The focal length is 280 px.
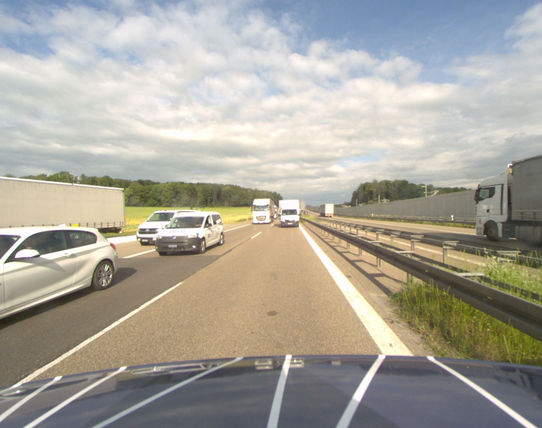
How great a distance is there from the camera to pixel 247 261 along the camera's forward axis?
9.84m

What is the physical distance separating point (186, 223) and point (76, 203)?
11.5m

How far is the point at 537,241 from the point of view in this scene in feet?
36.7

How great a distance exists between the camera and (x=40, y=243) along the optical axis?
202 inches

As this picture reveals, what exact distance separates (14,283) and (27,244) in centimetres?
80

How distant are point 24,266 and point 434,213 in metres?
51.4

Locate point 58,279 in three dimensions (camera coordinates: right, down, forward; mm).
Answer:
(-3666, 1135, 5057)

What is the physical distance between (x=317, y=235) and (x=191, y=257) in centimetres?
1060

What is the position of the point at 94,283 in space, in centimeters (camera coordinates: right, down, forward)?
(-364, 145, 600)

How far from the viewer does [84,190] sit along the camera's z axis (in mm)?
20561

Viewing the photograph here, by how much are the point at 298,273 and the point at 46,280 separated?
527cm

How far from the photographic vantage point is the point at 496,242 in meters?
14.1

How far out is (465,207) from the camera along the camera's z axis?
37.2 metres

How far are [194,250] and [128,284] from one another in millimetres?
3713

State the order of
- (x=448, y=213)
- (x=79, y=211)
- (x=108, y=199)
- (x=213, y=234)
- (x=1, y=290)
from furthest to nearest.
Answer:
1. (x=448, y=213)
2. (x=108, y=199)
3. (x=79, y=211)
4. (x=213, y=234)
5. (x=1, y=290)

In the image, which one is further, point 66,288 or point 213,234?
point 213,234

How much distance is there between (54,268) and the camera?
5006mm

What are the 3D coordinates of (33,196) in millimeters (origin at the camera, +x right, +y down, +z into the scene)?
(-14125, -1033, 17610)

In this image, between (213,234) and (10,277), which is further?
(213,234)

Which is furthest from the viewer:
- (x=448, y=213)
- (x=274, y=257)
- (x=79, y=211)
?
(x=448, y=213)

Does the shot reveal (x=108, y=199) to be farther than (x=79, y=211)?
Yes

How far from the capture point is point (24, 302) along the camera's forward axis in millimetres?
4449

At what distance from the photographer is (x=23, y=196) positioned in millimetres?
17109
